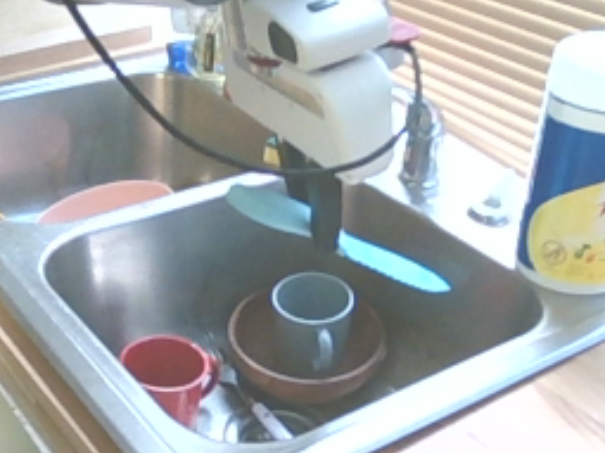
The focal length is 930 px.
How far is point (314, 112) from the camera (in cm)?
62.1
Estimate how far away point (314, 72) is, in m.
0.581
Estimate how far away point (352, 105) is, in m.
0.585
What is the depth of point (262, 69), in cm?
68.2
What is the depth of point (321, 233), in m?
0.725
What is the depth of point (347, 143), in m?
0.595
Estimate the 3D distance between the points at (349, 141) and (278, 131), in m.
0.129
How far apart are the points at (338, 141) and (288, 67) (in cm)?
5.9
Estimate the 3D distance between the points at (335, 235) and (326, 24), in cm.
19.8
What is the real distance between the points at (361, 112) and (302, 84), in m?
0.058
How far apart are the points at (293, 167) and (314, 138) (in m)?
0.079
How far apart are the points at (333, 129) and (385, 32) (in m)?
0.067
